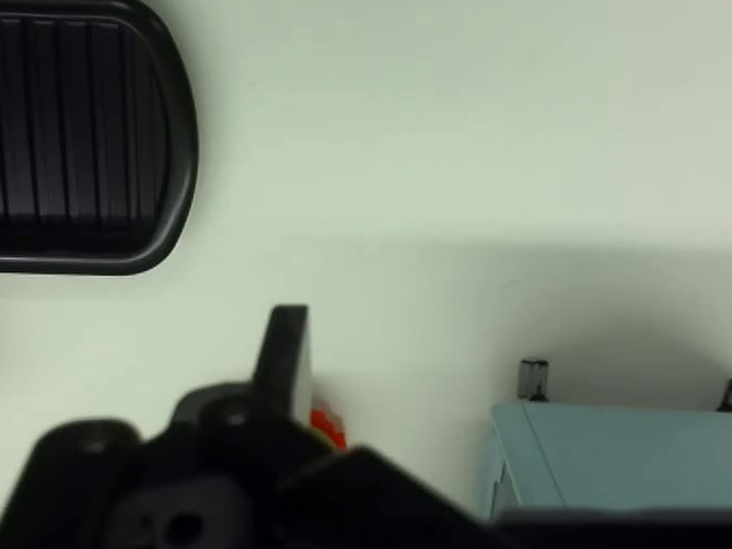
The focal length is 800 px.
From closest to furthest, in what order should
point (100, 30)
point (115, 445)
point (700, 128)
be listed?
1. point (115, 445)
2. point (100, 30)
3. point (700, 128)

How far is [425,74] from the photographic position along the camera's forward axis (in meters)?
0.444

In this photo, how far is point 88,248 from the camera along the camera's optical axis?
0.449 m

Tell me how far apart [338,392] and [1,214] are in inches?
8.86

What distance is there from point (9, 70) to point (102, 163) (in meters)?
0.069

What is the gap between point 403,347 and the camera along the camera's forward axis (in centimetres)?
49.9

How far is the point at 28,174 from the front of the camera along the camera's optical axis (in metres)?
0.450

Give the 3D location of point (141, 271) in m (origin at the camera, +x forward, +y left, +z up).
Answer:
(0.450, 0.126, 0.002)

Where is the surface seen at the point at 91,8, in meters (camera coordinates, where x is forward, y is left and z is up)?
(0.408, 0.142, 0.138)

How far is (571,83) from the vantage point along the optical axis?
44.7 cm

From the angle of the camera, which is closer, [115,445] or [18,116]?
[115,445]

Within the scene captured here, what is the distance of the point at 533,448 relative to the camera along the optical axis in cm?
43.5

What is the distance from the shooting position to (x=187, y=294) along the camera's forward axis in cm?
48.4

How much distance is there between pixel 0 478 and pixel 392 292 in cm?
28.0

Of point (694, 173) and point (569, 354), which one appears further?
point (569, 354)

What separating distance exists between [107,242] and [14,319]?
0.084 m

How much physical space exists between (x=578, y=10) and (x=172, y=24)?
0.223m

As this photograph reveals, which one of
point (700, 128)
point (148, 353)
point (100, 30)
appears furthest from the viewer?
point (148, 353)

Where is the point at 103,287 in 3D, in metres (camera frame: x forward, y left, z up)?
(0.480, 0.157, -0.007)

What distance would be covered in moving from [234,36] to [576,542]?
1.279 ft

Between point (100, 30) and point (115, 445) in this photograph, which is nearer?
point (115, 445)

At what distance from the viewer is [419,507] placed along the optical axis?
0.296 feet

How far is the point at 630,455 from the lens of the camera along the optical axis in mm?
435
